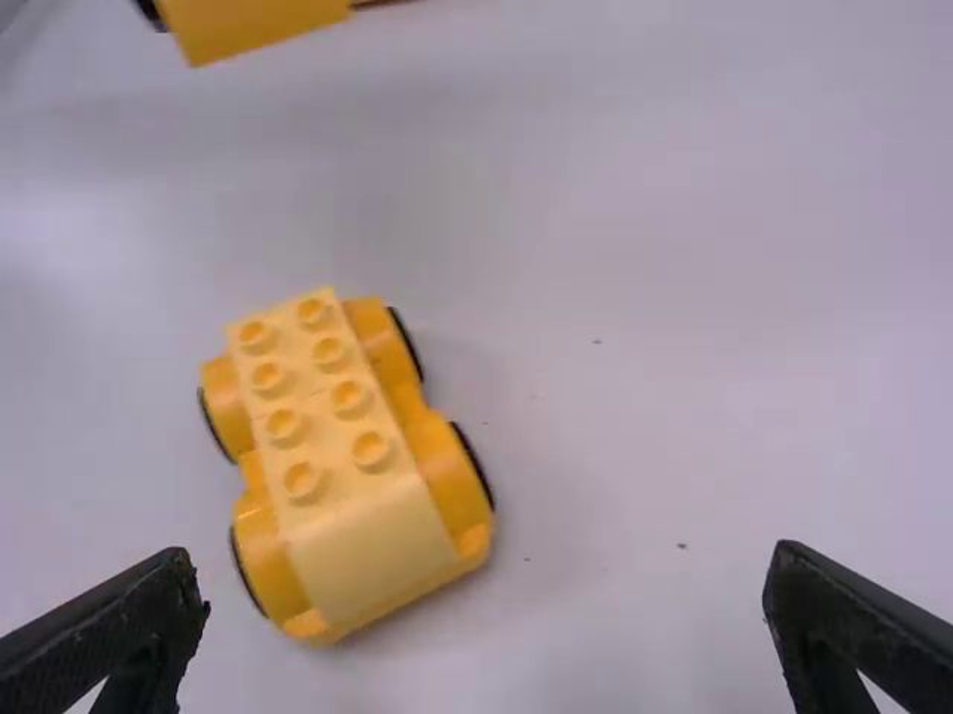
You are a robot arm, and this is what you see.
[request] is the yellow lego block near column 365, row 509 thinner than 0.02 m across
True or false?
[reply] False.
[request] Longest side of the yellow lego block near column 365, row 509 — how long?
[reply] 0.086 m.
[request] From where this photo was taken, how far away is the yellow lego block near column 365, row 509?
[reply] 0.128 m.
